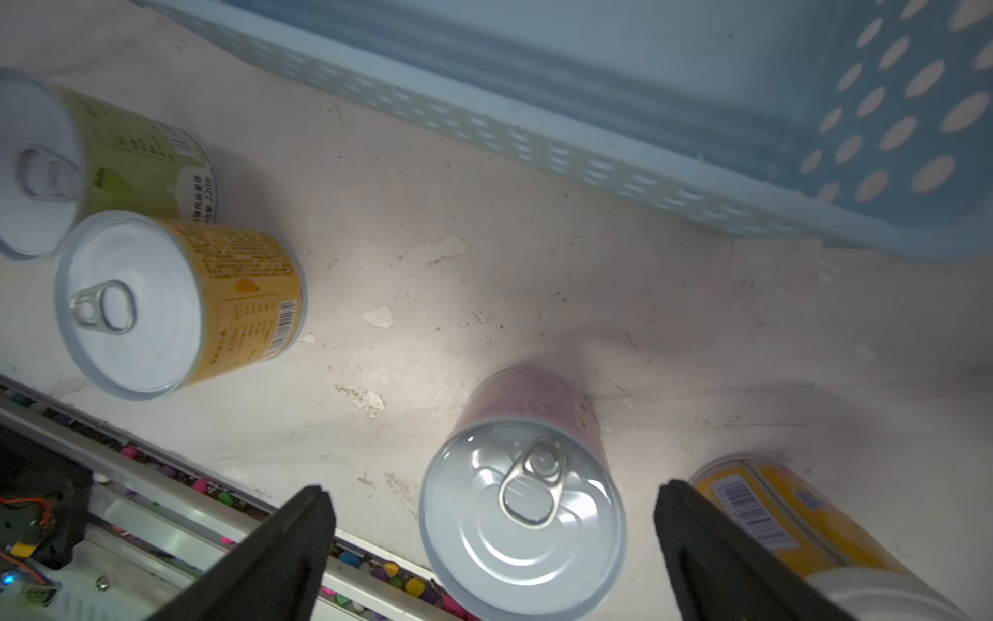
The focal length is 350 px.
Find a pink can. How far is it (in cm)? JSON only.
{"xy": [522, 509], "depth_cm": 12.7}
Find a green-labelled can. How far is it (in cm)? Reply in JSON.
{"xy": [88, 158], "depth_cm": 14.3}
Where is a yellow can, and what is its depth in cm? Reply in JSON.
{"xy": [181, 300], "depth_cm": 14.2}
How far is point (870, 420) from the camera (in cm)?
15.9
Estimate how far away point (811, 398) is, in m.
0.162
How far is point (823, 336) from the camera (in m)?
0.159
